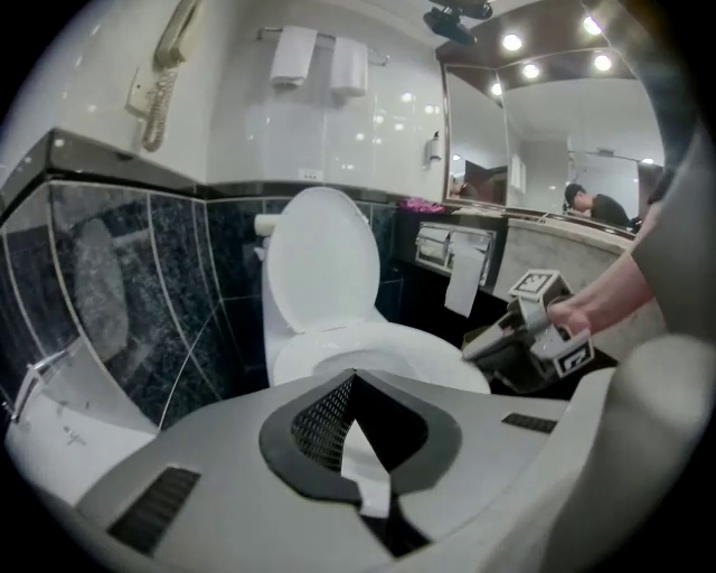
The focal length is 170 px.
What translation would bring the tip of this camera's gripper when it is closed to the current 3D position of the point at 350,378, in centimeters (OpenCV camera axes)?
(-1.1, 0.5, -1.3)

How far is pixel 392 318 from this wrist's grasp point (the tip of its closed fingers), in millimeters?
977

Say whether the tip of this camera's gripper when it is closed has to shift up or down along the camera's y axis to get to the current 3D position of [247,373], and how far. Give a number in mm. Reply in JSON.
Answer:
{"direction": "down", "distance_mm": 431}

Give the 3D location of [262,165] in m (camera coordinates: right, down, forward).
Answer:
(-0.350, -0.449, 0.507)

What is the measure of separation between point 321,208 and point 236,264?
42.2 centimetres

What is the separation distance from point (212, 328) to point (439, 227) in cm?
90.7

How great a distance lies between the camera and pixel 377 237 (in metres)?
0.81

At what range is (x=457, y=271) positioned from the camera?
52.0 centimetres

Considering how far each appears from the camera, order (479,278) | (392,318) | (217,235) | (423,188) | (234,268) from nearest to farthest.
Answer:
(479,278) < (217,235) < (234,268) < (423,188) < (392,318)

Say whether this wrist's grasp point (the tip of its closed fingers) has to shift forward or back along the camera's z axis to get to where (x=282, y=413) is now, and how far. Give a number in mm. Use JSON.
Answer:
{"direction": "back", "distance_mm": 51}

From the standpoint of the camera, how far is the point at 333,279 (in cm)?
53.2

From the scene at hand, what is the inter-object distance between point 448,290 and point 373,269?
0.28m

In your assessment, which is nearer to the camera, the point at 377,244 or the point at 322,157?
the point at 322,157

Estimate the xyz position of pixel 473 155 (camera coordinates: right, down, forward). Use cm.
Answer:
(71.6, -78.9, 74.8)

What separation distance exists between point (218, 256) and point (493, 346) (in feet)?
2.79

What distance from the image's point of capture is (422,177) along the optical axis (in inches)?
30.99

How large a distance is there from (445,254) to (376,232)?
0.36 meters

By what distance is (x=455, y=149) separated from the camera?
0.78 m

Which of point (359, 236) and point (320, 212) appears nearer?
point (320, 212)

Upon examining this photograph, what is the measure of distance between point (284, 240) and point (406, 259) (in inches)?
21.47

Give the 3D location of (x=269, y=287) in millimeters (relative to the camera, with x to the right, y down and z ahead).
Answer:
(-247, 7, 450)

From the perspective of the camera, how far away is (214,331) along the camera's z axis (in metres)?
0.50

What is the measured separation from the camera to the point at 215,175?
44.8 centimetres

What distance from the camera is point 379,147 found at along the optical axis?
0.65 m

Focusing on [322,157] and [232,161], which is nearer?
[232,161]

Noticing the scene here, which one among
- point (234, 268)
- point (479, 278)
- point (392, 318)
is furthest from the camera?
point (392, 318)

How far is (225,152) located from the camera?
43.1 centimetres
